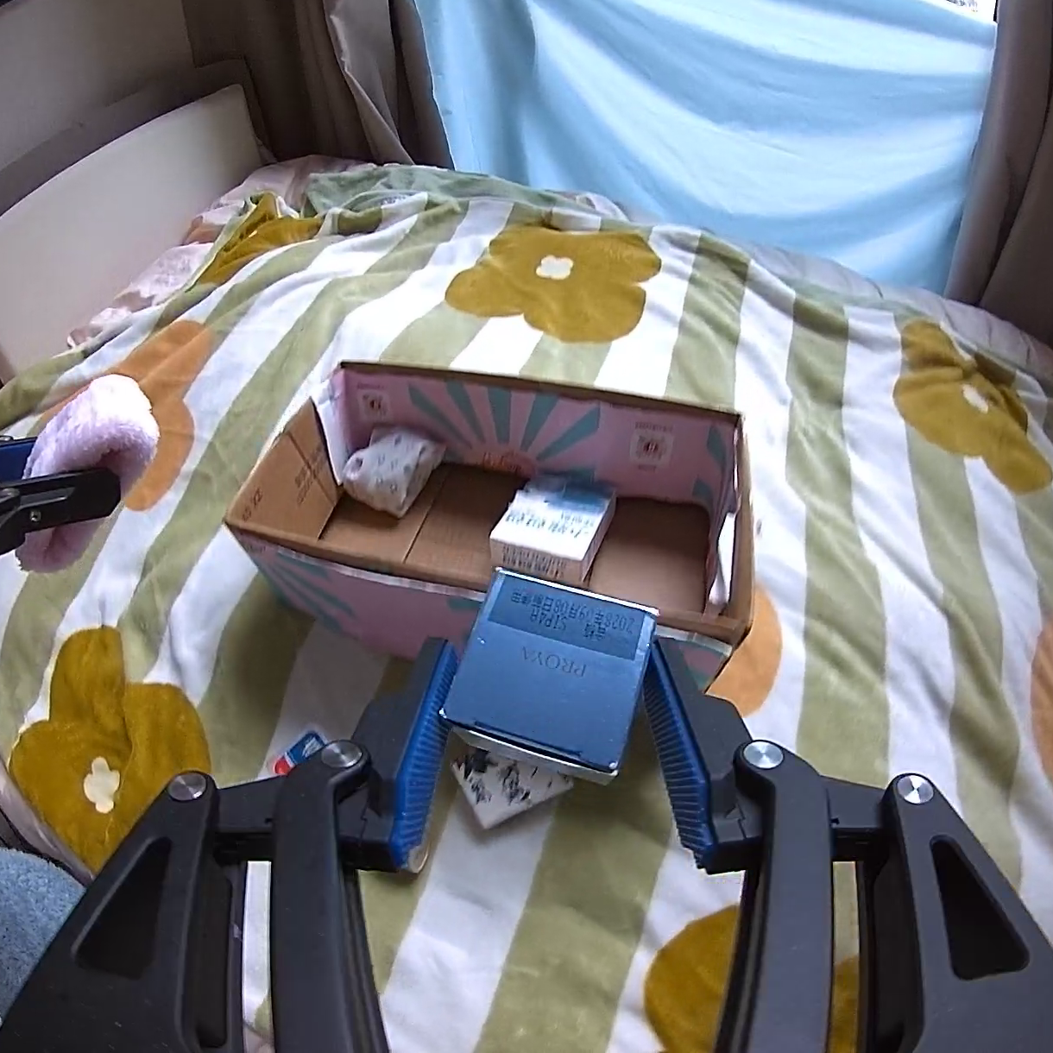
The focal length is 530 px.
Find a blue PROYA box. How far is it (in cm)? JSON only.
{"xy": [548, 680], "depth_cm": 10.1}
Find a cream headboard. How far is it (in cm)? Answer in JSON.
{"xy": [150, 201], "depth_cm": 57.8}
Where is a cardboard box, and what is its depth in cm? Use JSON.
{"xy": [395, 583], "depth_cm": 26.5}
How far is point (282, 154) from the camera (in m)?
0.836
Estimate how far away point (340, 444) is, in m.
0.400
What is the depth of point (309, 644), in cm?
34.8
